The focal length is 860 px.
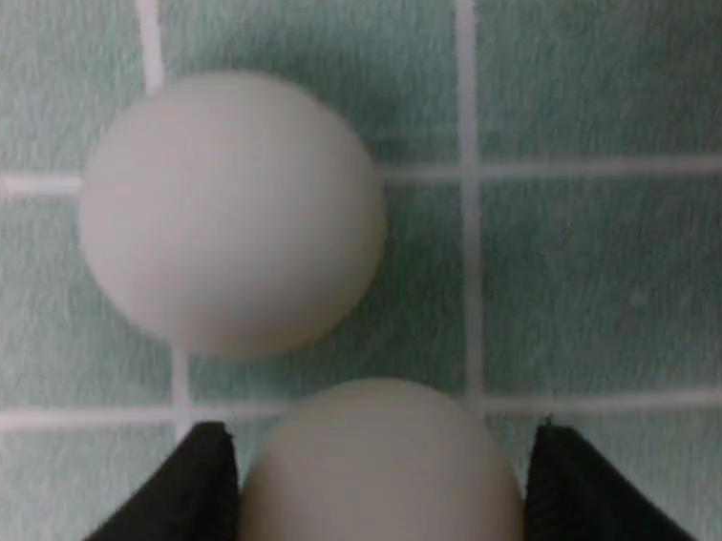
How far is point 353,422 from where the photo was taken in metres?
0.109

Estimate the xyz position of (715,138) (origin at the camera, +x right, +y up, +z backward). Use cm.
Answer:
(5.7, 2.1, -14.0)

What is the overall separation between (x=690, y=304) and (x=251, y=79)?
8.1 cm

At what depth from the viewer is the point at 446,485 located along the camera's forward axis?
104 mm

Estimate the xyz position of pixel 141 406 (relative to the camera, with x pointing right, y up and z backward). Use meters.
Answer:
(-0.037, -0.023, -0.144)

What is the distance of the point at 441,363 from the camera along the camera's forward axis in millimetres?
144

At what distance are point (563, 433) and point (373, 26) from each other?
0.227 ft

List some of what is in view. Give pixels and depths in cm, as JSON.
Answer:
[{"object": "white ball", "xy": [382, 504], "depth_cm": 10.2}]

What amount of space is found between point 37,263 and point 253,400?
4.2 cm

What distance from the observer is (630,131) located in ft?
0.457

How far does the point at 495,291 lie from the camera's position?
0.467 ft

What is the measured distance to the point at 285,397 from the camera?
5.70 inches

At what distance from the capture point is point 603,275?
142 millimetres

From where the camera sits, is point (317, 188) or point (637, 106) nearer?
point (317, 188)

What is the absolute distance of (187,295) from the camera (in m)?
0.113

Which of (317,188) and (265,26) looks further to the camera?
(265,26)
